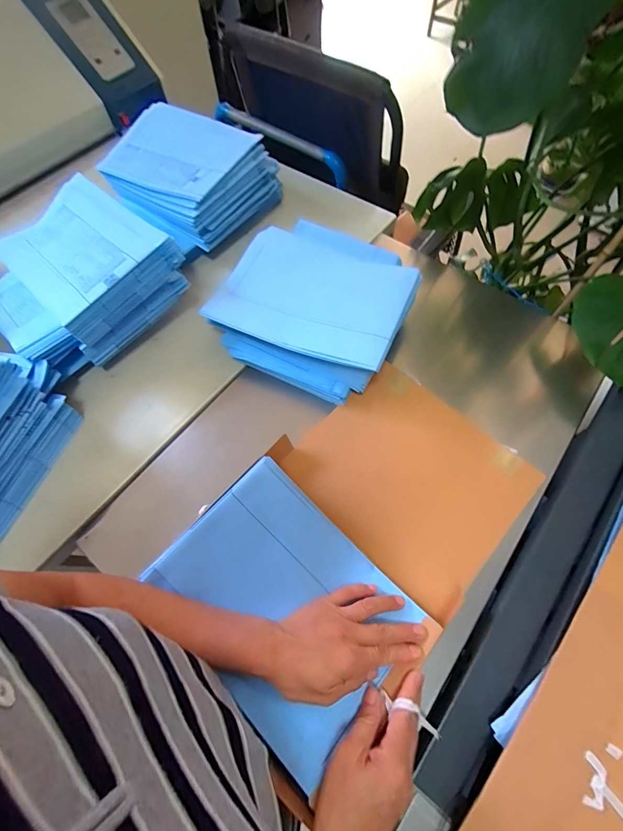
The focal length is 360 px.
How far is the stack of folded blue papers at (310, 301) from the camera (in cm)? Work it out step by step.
Opposite edges: (234, 269), (392, 344)
Real span: about 29.9 cm
Span in pixels = sqrt((392 - 234)^2 + (344 - 269)^2) = 175 px
Distance = focal length * real span / span in pixels = 360 * 29.9 / 175 = 61.5 cm
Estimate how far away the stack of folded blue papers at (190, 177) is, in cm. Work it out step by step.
Opposite edges: (138, 117), (274, 207)
Real span: about 33.7 cm
Span in pixels = sqrt((274 - 138)^2 + (207 - 117)^2) = 163 px
Distance = focal length * real span / span in pixels = 360 * 33.7 / 163 = 74.4 cm
